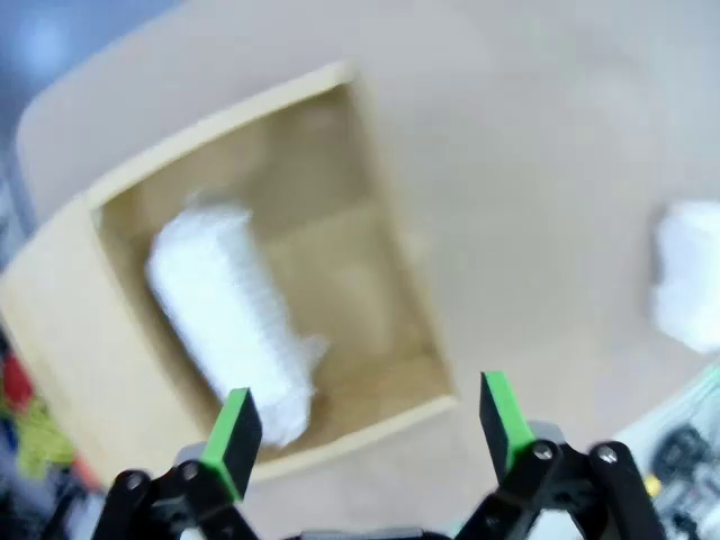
camera depth of the box at pixel (x=383, y=303) (cm) = 35
camera depth of the spot at (x=29, y=284) (cm) = 26
camera depth of the spot at (x=192, y=137) (cm) = 21
camera depth of the spot at (x=377, y=249) (cm) = 33
camera depth of the spot at (x=243, y=434) (cm) = 12
